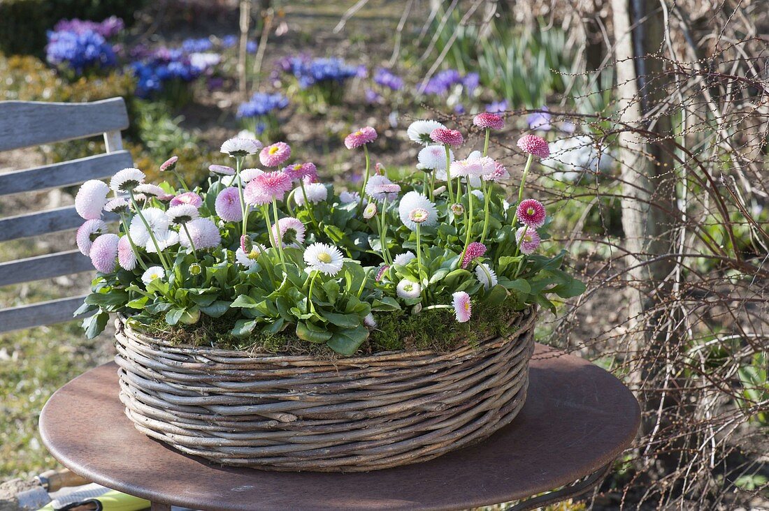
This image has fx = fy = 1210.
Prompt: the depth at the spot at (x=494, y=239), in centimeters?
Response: 129.4 centimeters

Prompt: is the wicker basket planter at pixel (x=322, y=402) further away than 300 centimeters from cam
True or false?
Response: False

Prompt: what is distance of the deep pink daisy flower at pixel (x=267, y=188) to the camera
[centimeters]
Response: 120.3 centimeters

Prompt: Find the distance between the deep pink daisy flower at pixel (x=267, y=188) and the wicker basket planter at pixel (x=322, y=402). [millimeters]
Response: 219 millimeters

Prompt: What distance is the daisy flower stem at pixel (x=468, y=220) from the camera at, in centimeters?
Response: 128.0 centimeters

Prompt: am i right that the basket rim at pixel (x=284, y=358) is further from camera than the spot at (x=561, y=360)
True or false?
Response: False

